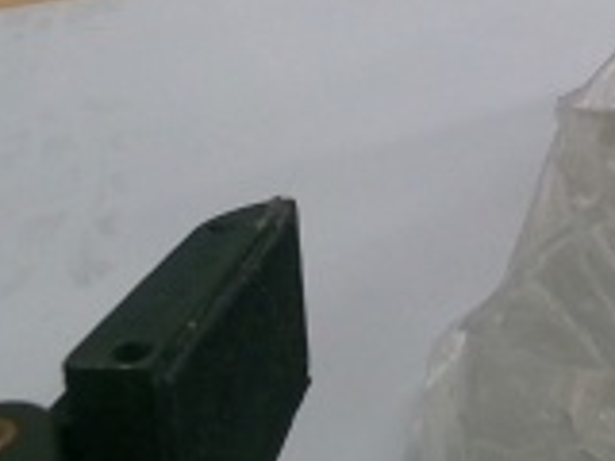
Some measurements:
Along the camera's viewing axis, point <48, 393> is 26.3 centimetres out.
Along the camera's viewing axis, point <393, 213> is 30.5 centimetres out.
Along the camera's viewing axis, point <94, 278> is 29.4 centimetres out.
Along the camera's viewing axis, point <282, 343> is 9.6 centimetres out.
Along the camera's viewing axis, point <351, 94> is 35.8 centimetres out.
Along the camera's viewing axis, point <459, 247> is 29.1 centimetres out.
